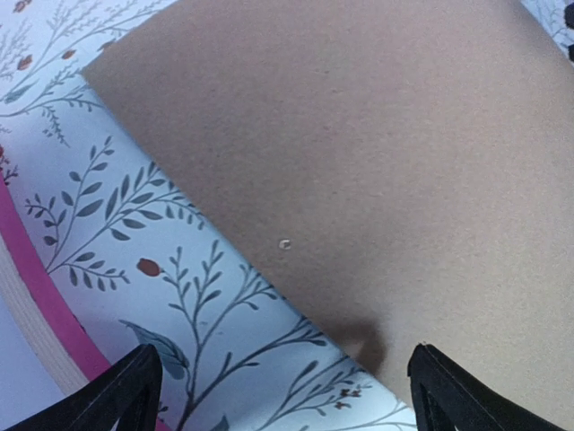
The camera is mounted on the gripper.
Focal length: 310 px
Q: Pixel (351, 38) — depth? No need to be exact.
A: 0.13 metres
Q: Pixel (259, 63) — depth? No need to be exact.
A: 0.12 metres
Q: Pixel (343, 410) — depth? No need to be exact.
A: 0.11 metres
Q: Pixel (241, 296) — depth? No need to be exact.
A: 0.11 metres
